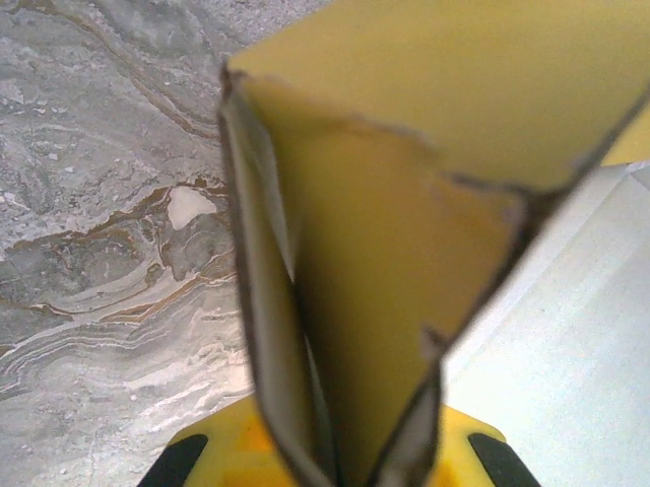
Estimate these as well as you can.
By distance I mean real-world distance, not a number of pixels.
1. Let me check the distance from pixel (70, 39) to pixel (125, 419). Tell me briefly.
Straight-line distance, pixel (70, 39) to pixel (125, 419): 6.3in.
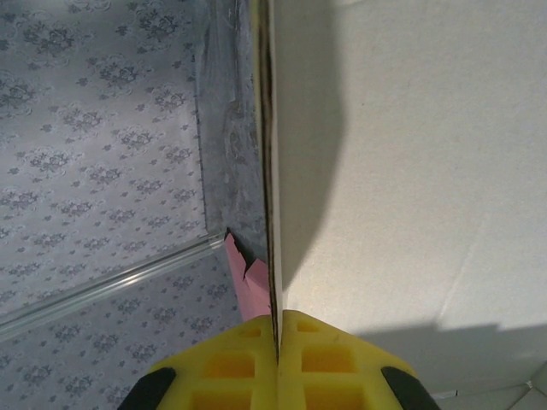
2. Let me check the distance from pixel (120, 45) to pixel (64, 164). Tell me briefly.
Straight-line distance, pixel (120, 45) to pixel (64, 164): 8.3in.
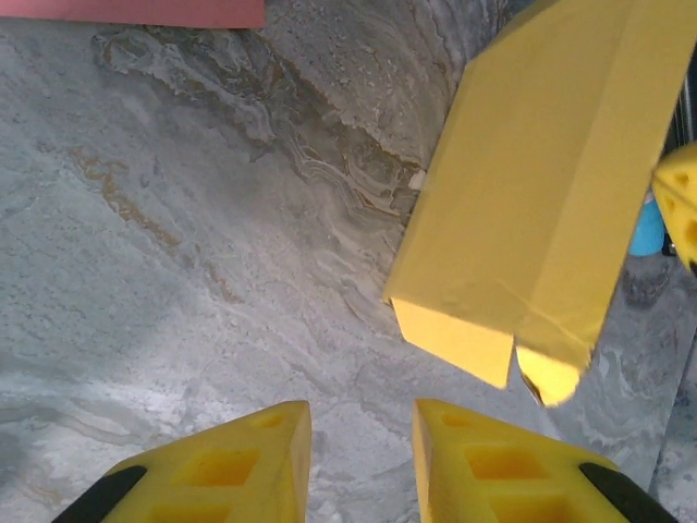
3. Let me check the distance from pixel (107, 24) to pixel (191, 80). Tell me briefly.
Straight-line distance, pixel (107, 24) to pixel (191, 80): 1.8in.
